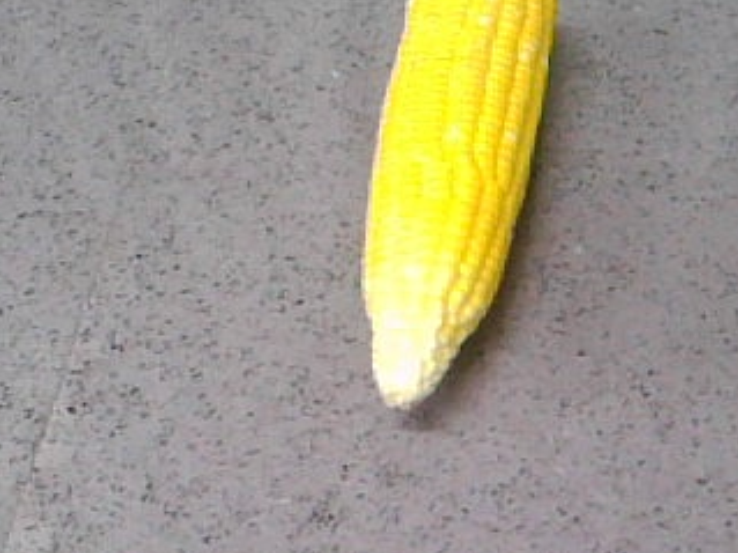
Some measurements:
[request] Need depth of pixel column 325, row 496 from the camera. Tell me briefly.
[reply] Pixel column 325, row 496 appears at a camera distance of 31.1 cm.
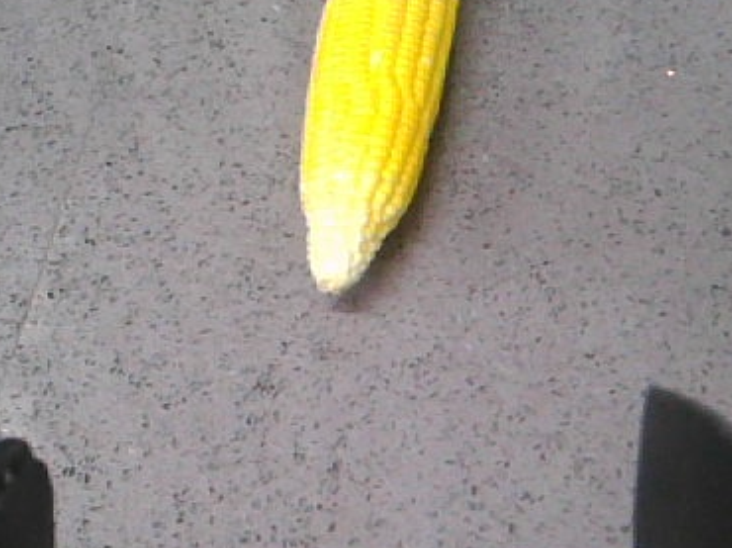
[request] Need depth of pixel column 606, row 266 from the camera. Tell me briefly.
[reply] Pixel column 606, row 266 appears at a camera distance of 33.7 cm.
